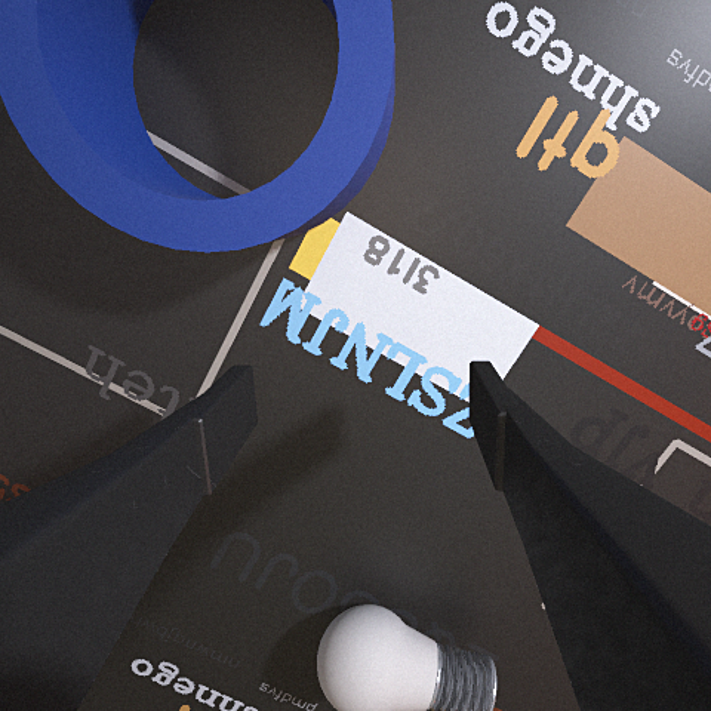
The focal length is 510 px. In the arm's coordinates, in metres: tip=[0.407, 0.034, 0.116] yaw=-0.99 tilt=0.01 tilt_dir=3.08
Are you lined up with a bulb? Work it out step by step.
Bulb: pixel (399, 667)
Spot straight below the gripper: (370, 347)
Offset right in the picture ≈ 0.010 m
Offset up in the picture ≈ -0.121 m
Picture right, in the arm's axes = (cos(yaw), sin(yaw)) = (cos(-0.99), sin(-0.99)) = (0.549, -0.836)
Picture up, in the arm's axes = (-sin(yaw), cos(yaw)) = (0.836, 0.549)
Move = offset right × picture right + offset up × picture up = 0.010 × (0.549, -0.836) + (-0.121) × (0.836, 0.549) = (-0.096, -0.075) m
Goal = tip + move = (0.407, 0.034) + (-0.096, -0.075) = (0.311, -0.041) m
Length of the move = √((-0.096)² + (-0.075)²) = 0.122 m
Lined up (within 0.02 m)? 0.122 ≥ 0.02, so no
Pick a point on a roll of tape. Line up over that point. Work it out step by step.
Roll of tape: pixel (117, 159)
Spot straight below the gripper: (370, 347)
Offset right in the picture ≈ -0.068 m
Offset up in the picture ≈ 0.066 m
Picture right, in the arm's axes = (cos(yaw), sin(yaw)) = (cos(-0.99), sin(-0.99)) = (0.549, -0.836)
Picture up, in the arm's axes = (-sin(yaw), cos(yaw)) = (0.836, 0.549)
Move = offset right × picture right + offset up × picture up = -0.068 × (0.549, -0.836) + 0.066 × (0.836, 0.549) = (0.018, 0.093) m
Goal = tip + move = (0.407, 0.034) + (0.018, 0.093) = (0.425, 0.127) m
Length of the move = √(0.018² + 0.093²) = 0.095 m
Lined up to begin with (within 0.02 m)? 0.095 ≥ 0.02, so no
